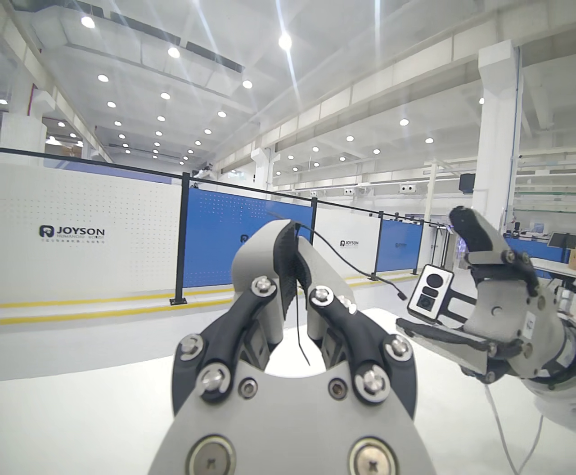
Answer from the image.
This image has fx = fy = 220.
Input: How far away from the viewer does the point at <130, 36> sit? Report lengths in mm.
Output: Roughly 3599mm.
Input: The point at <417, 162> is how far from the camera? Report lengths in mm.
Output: Roughly 6331mm.
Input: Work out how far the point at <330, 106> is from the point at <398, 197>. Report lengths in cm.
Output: Roughly 358.5cm.
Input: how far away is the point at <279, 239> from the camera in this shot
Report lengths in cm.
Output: Roughly 11.7cm.
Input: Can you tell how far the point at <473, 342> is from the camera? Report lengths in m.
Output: Roughly 0.168m.
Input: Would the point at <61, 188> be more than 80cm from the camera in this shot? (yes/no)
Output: Yes.
